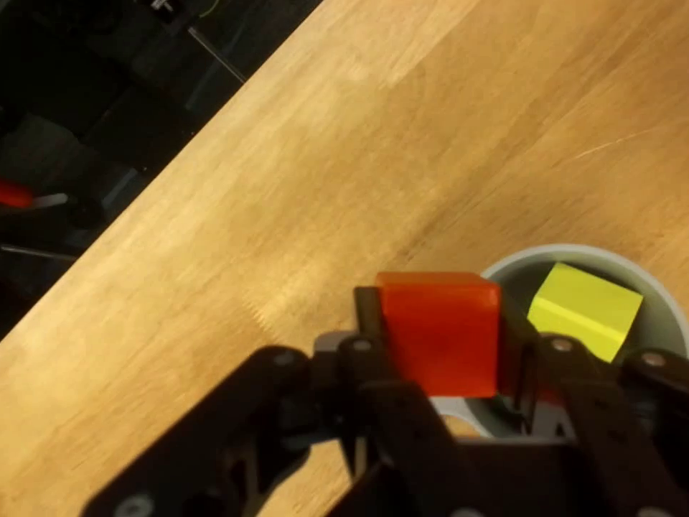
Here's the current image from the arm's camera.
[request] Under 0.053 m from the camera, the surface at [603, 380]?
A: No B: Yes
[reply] A
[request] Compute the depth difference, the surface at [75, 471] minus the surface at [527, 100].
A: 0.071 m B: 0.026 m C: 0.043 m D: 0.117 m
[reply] C
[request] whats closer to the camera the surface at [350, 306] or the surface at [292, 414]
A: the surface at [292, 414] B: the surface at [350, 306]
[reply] A
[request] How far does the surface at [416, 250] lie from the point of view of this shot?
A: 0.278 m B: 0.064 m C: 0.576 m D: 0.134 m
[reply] A
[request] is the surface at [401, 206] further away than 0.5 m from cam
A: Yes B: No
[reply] B
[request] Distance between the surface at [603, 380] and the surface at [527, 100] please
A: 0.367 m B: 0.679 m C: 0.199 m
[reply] C
